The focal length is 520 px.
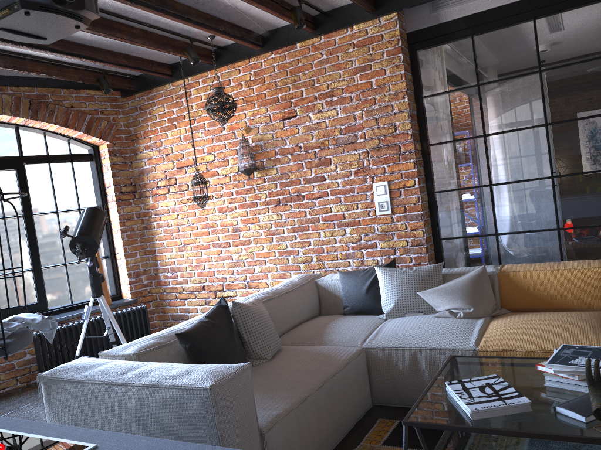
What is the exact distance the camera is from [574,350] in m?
2.13

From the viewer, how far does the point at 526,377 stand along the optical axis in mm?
2170

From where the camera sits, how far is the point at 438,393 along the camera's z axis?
6.97 feet

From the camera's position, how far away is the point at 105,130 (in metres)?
5.17

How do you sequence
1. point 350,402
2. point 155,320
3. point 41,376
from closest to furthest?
point 41,376 → point 350,402 → point 155,320

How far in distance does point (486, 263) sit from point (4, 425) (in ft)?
11.5

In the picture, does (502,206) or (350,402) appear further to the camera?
(502,206)

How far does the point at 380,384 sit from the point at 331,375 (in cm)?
48

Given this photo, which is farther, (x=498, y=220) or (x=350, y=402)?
(x=498, y=220)

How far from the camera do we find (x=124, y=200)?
5303 millimetres

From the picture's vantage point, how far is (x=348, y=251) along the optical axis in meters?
4.31

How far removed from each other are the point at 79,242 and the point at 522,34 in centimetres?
364

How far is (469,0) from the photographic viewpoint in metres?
3.80

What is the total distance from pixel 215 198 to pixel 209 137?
57 cm

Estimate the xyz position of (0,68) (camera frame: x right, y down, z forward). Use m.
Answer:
(-2.32, -1.24, 4.02)

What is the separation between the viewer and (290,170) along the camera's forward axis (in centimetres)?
449

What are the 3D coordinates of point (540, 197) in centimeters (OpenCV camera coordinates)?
(173, -22, 375)

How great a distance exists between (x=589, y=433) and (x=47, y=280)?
42210 mm

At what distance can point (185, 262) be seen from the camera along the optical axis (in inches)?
204

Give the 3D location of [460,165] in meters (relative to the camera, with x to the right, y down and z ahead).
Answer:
(1.23, -0.48, 3.99)

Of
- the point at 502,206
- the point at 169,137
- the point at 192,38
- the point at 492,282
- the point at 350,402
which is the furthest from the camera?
the point at 169,137

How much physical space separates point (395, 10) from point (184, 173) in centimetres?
245

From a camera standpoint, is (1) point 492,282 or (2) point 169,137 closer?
(1) point 492,282
